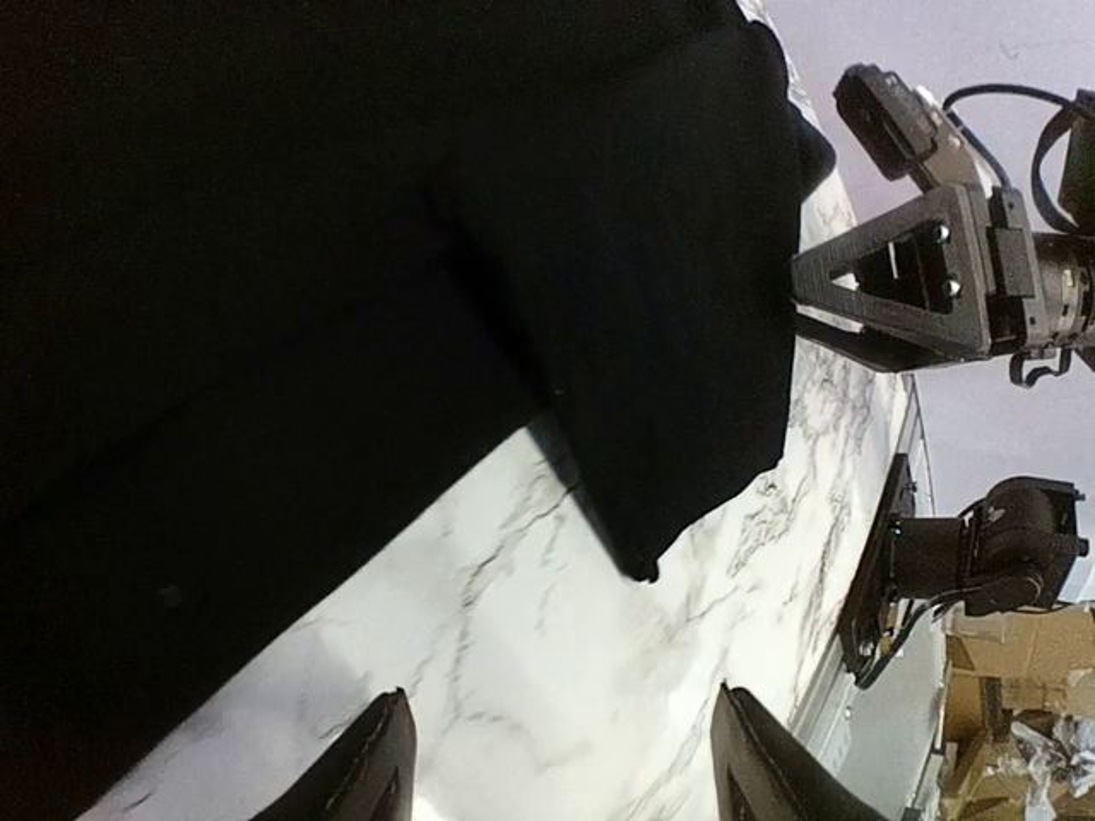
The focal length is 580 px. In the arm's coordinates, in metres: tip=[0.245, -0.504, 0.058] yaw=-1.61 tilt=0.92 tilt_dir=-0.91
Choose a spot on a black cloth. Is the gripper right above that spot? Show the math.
Black cloth: at (320, 243)
Going straight down, the gripper lands at: (423, 664)
Error right in the image ~ -0.029 m
Error up in the image ~ 0.093 m
Image right, in the arm's axes = (cos(yaw), sin(yaw)) = (cos(-1.61), sin(-1.61)) = (-0.039, -0.999)
Image up, in the arm's axes = (-sin(yaw), cos(yaw)) = (0.999, -0.039)
Move = error right * image right + error up * image up = -0.029 * (-0.039, -0.999) + 0.093 * (0.999, -0.039) = (0.094, 0.025) m
Goal = tip + move = (0.245, -0.504) + (0.094, 0.025) = (0.339, -0.479) m
Length of the move = sqrt(0.094**2 + 0.025**2) = 0.097 m
Lined up (within 0.02 m)? 0.097 >= 0.02, so no
